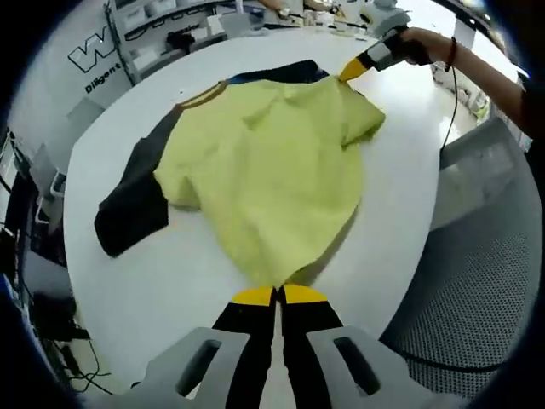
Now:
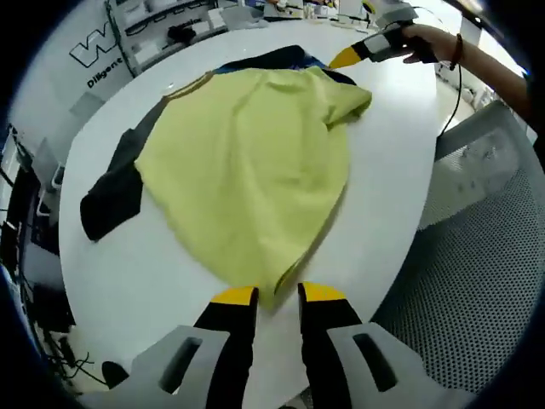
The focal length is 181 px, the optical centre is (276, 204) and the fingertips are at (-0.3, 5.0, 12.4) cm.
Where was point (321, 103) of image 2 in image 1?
[335, 120]
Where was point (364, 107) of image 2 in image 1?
[377, 127]
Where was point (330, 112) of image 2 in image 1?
[345, 131]
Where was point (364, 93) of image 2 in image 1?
[377, 113]
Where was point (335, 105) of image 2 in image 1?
[351, 123]
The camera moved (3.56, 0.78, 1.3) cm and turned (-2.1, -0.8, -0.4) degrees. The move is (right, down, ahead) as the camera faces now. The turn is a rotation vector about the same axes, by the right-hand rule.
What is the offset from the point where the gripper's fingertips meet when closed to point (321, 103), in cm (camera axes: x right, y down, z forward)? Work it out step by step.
In image 1: (335, 120)
Lens distortion: too large to triangulate
Depth ≈ 22.0 cm
Right of the camera ≈ 6.3 cm
Down from the camera ≈ -14.1 cm
From the fingertips = (right, down, depth) − fingertips = (6.3, -14.1, 22.0) − (-0.3, 5.0, 12.4) = (6.6, -19.1, 9.6) cm
Between the fingers? no
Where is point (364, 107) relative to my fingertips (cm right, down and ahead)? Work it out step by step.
In image 1: (377, 127)
Lens distortion: too large to triangulate
Depth ≈ 22.3 cm
Right of the camera ≈ 13.5 cm
Down from the camera ≈ -14.7 cm
From the fingertips = (right, down, depth) − fingertips = (13.5, -14.7, 22.3) − (-0.3, 5.0, 12.4) = (13.8, -19.7, 9.9) cm
Between the fingers? no
